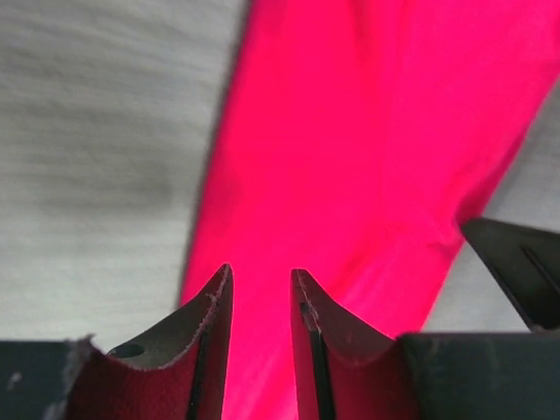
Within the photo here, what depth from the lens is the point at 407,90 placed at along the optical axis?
0.662 feet

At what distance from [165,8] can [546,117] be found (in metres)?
0.26

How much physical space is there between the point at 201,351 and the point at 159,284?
109 millimetres

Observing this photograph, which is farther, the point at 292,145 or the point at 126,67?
the point at 292,145

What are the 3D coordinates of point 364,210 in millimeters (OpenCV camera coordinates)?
(46, 0, 223)

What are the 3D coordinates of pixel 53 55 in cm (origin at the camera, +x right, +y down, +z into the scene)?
(-7.0, -4.8, 12.3)

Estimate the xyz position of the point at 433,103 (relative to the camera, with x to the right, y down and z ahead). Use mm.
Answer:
(81, -56, 216)

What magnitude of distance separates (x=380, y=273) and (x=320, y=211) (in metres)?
0.07

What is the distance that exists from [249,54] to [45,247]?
0.10 meters

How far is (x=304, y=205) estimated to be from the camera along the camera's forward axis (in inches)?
7.85

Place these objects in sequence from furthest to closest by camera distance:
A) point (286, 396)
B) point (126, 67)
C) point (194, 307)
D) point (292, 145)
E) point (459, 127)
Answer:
point (286, 396)
point (459, 127)
point (292, 145)
point (126, 67)
point (194, 307)

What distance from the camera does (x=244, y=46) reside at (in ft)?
0.50

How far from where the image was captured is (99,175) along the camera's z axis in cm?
14.5

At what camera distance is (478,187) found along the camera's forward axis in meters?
0.27

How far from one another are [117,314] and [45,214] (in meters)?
0.06

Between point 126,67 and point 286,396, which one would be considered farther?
point 286,396

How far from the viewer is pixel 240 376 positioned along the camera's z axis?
8.98 inches

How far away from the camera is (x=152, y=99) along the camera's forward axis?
14.4 centimetres

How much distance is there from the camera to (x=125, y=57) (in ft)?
0.44

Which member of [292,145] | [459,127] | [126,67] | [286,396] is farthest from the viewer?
[286,396]

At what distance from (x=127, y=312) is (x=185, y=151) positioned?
0.08 m

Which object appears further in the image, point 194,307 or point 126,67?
point 126,67

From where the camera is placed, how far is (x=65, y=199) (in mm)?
142
